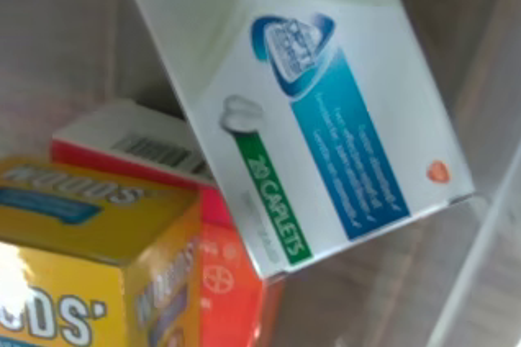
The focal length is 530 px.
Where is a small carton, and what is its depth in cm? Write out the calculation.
Location: (279, 27)
Opposite edges: (188, 119), (410, 26)
Size in pixels = sqrt((410 - 188)^2 + (119 - 26)^2) = 241 px
Real size ≈ 5.0 cm
Depth = focal length * real size / size in pixels = 530 * 5.0 / 241 = 11.0 cm
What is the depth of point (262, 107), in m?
0.11
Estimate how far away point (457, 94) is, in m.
0.16
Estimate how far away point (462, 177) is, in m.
0.11
